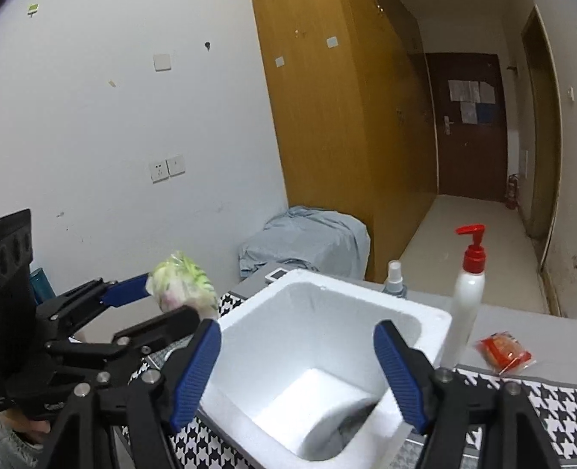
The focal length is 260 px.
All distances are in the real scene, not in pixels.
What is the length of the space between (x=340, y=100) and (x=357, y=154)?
307 mm

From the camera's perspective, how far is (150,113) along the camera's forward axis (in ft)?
3.135

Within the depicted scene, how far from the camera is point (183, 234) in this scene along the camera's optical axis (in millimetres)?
1179

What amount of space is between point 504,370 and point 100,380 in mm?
406

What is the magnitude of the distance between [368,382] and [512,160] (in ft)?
12.240

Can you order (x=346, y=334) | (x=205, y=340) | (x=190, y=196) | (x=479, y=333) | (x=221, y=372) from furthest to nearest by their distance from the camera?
(x=190, y=196), (x=479, y=333), (x=346, y=334), (x=221, y=372), (x=205, y=340)

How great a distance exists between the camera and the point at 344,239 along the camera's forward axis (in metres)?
1.312

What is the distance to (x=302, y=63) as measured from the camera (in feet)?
4.091

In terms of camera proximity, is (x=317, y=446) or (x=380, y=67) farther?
(x=380, y=67)

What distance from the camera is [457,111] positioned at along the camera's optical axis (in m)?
2.659

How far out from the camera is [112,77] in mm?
770

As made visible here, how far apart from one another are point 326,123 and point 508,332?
1.307m

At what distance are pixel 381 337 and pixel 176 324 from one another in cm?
10.9

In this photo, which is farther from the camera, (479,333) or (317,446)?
(479,333)

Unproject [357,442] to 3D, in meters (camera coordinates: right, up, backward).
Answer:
(0.036, -0.109, -0.103)

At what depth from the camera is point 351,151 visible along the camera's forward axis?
1319 millimetres

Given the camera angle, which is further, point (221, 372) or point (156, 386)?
point (221, 372)

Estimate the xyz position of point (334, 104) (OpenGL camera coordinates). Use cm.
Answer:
(23.5, 69.3, -125.9)

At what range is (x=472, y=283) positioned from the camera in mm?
233

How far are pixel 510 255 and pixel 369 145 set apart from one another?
1.636 metres

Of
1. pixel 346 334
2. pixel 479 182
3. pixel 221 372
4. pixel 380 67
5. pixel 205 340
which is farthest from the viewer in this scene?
pixel 479 182

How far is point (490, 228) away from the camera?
2.150m

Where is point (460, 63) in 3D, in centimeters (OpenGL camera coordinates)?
(219.1, 231.1, -231.6)
